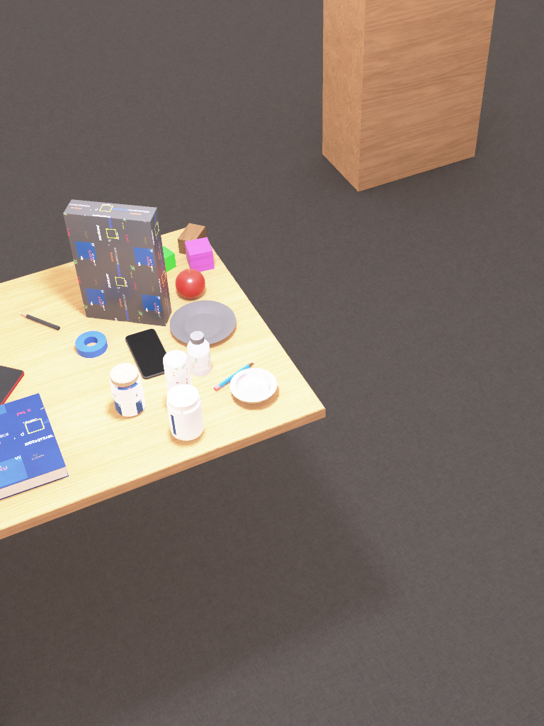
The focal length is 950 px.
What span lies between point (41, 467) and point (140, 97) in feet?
9.699

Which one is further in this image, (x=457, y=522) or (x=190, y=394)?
(x=457, y=522)

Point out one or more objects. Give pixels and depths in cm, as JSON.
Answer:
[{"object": "bowl", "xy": [253, 386], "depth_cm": 208.9}, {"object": "pencil", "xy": [41, 321], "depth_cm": 225.5}]

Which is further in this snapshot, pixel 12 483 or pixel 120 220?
pixel 120 220

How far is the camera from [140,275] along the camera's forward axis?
214.4 cm

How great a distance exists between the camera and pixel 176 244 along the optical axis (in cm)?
246.5

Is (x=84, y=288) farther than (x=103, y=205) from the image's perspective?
Yes

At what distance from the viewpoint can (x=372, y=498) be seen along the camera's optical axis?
2.768 m

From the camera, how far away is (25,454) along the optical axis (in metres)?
1.933

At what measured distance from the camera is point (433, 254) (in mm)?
3566

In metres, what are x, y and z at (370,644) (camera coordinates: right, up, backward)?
(0.251, -0.721, -2.437)

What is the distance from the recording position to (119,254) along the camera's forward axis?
6.929 feet

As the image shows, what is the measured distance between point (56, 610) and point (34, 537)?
10.11 inches

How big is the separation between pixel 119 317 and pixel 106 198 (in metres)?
1.762

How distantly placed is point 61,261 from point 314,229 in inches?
38.54

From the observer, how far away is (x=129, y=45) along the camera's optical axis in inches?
191.33

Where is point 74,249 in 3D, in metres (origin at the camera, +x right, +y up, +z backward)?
(-0.443, 0.254, -2.129)

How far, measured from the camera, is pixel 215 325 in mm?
2234
